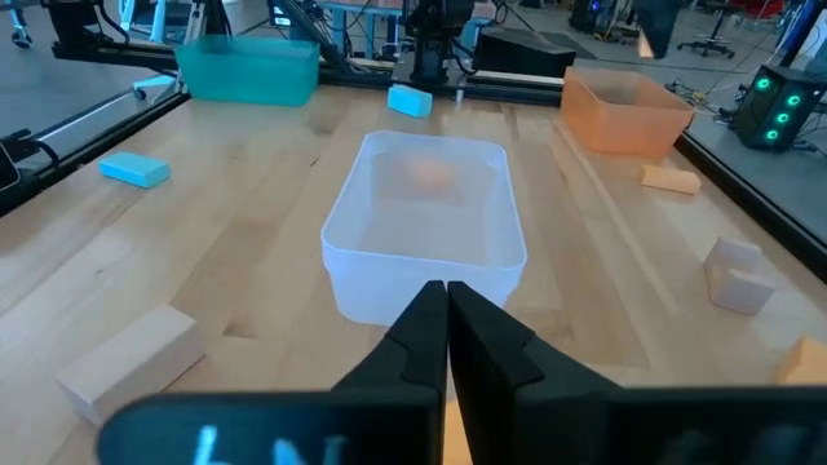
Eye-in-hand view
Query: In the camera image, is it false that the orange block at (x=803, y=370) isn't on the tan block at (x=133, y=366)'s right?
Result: Yes
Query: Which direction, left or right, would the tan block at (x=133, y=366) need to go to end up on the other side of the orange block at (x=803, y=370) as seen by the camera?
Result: Right
